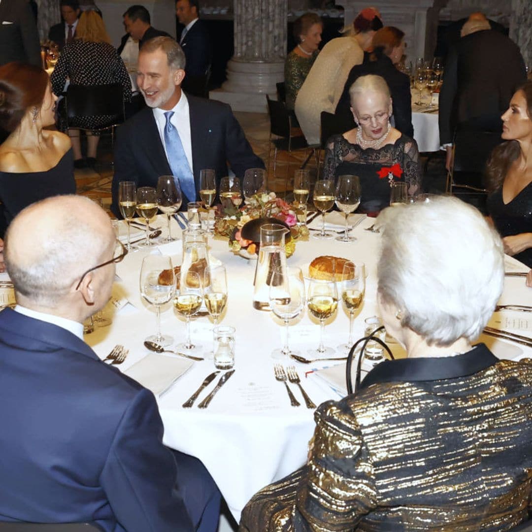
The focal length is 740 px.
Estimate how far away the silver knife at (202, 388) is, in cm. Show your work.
Opposite edges: (217, 370), (184, 408)
Actual size across the line of sight ~ 13.0 cm
Apparent size = sqrt((217 - 184)**2 + (408 - 370)**2) = 50 px
Distance = focal length * actual size / apparent size = 740 * 13.0 / 50 = 192.4 cm
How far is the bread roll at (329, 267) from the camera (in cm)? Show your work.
Opposite edges: (308, 266), (355, 270)
Actual size across the line of sight ~ 15.7 cm
Apparent size = sqrt((355 - 308)**2 + (270 - 266)**2) = 47 px
Distance = focal length * actual size / apparent size = 740 * 15.7 / 47 = 247.2 cm
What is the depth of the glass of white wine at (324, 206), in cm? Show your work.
Opposite edges: (323, 179), (323, 238)
Actual size across the line of sight ~ 24.6 cm
Apparent size = 238 - 179 = 59 px
Distance = focal length * actual size / apparent size = 740 * 24.6 / 59 = 308.5 cm
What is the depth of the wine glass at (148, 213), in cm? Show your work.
Opposite edges: (147, 186), (147, 246)
Actual size across the line of sight ~ 24.1 cm
Apparent size = 246 - 186 = 60 px
Distance = focal length * actual size / apparent size = 740 * 24.1 / 60 = 297.2 cm
